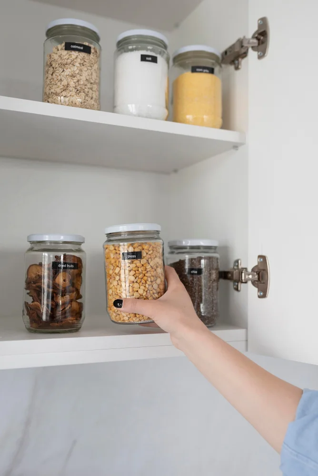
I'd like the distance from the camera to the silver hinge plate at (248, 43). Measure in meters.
1.049 m
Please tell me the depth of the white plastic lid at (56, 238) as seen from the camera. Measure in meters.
0.974 m
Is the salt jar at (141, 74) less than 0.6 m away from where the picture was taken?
No
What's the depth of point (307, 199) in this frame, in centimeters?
93.6 cm
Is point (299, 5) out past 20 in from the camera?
Yes
